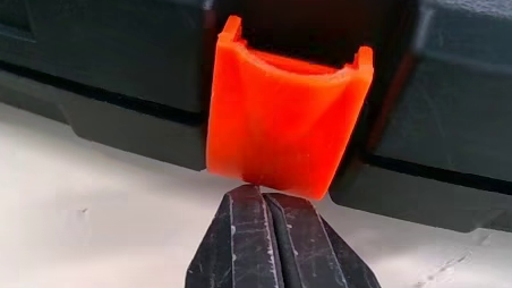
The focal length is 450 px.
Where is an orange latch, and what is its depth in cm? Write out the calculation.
Position in the image: (287, 119)
Opposite edges: (211, 93), (354, 126)
Size in pixels = sqrt((354 - 211)**2 + (126 - 93)**2) = 147 px
Physical size ~ 2.5 cm
Depth = focal length * physical size / size in pixels = 450 * 2.5 / 147 = 7.7 cm
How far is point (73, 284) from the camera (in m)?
0.111
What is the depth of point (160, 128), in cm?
10.3
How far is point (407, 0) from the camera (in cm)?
6.7
